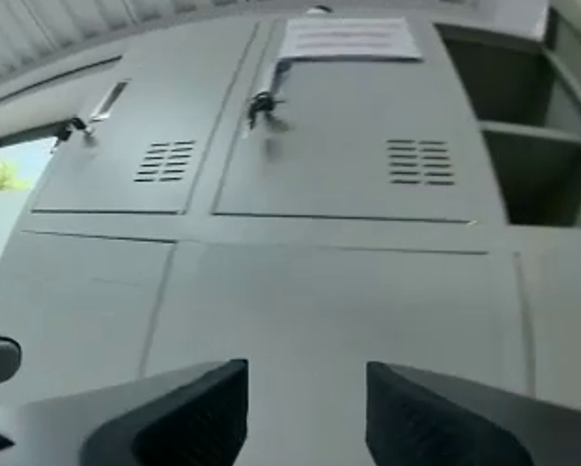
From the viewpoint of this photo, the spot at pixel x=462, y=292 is 21 cm away.
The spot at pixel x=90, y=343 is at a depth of 23 cm.
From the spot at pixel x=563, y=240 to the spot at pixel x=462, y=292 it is 14 cm.
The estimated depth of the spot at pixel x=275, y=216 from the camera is 27 cm.
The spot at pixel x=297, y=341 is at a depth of 21 cm.
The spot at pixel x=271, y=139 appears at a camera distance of 31 cm.
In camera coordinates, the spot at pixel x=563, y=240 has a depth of 21 cm.
